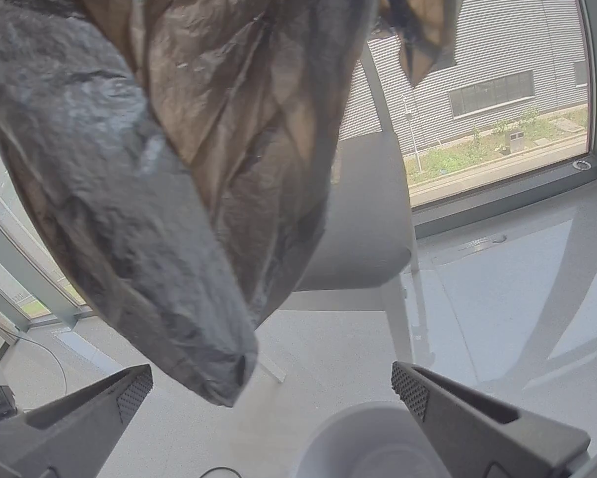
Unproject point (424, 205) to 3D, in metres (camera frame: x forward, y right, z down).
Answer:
(0.845, 0.439, -0.115)

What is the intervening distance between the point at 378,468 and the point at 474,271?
54.9 cm

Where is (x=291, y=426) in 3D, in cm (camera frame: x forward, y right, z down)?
(52.3, -0.6, 44.6)

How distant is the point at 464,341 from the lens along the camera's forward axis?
0.523m

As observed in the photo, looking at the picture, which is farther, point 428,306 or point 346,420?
point 428,306

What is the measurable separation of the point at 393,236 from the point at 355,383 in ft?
1.538

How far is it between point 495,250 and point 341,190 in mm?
619

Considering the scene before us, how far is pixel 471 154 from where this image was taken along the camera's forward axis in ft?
2.400

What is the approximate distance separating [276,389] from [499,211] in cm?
89.6

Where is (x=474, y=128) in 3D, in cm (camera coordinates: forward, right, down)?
(67.5, 55.0, -33.5)

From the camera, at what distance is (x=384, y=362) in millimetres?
567

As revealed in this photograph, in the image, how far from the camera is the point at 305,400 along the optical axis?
56.4 cm

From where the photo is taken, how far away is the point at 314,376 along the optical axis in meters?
0.608

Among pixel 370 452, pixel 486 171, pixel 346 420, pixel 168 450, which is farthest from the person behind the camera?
pixel 486 171

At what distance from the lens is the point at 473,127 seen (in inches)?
26.46

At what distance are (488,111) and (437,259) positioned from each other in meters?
0.478

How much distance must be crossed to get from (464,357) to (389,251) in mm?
474

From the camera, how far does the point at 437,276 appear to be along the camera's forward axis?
0.687 meters

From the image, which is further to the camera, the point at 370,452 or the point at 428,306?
the point at 428,306

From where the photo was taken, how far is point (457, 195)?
81.0 centimetres

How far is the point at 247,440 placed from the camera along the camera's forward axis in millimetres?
524

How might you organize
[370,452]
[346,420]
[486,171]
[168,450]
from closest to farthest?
1. [346,420]
2. [370,452]
3. [168,450]
4. [486,171]
